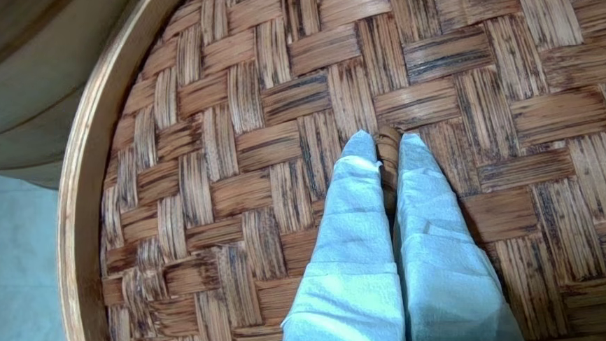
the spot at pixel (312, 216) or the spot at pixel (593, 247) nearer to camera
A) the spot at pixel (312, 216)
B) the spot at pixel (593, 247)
B
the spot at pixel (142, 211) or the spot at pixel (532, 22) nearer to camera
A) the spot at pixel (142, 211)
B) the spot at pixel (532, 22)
B
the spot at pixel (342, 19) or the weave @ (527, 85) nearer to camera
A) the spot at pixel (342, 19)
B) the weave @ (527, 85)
B
